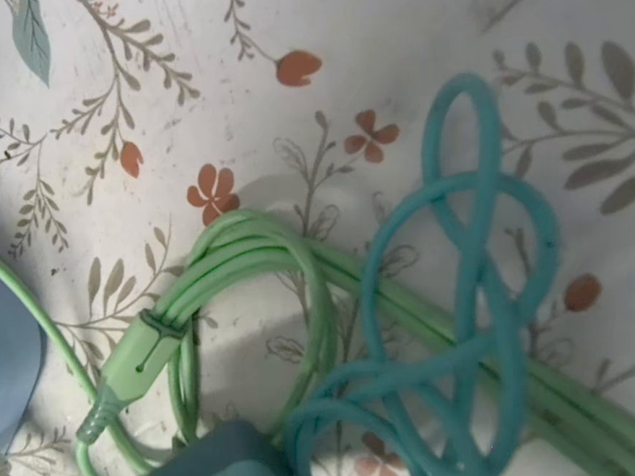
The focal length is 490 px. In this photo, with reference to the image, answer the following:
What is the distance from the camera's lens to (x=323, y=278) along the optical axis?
121 millimetres

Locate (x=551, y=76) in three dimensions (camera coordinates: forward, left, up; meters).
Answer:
(0.116, -0.048, 0.032)

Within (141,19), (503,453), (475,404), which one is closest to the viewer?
(503,453)

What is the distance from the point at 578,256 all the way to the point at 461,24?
5.5 centimetres

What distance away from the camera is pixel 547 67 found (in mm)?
116

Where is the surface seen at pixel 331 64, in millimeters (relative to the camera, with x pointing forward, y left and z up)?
(128, -2, 41)

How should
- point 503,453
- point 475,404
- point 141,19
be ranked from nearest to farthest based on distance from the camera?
1. point 503,453
2. point 475,404
3. point 141,19

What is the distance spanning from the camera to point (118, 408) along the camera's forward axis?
0.422 ft

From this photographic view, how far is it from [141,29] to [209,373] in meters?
0.099

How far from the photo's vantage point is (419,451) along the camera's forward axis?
10.6cm

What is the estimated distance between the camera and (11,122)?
6.23 inches

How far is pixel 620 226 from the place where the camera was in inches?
4.44

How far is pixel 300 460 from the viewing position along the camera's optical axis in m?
0.112

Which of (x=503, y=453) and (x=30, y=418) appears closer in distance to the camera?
(x=503, y=453)

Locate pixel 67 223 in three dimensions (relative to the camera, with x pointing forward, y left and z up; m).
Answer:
(0.152, 0.085, 0.005)

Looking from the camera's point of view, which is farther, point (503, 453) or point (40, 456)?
point (40, 456)

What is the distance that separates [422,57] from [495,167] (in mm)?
30

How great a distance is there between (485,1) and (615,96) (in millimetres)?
33

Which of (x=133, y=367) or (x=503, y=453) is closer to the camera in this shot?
(x=503, y=453)

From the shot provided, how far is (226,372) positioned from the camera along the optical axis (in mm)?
137

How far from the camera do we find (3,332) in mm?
138

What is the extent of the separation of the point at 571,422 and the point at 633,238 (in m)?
0.038

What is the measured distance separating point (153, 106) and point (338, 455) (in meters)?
0.107
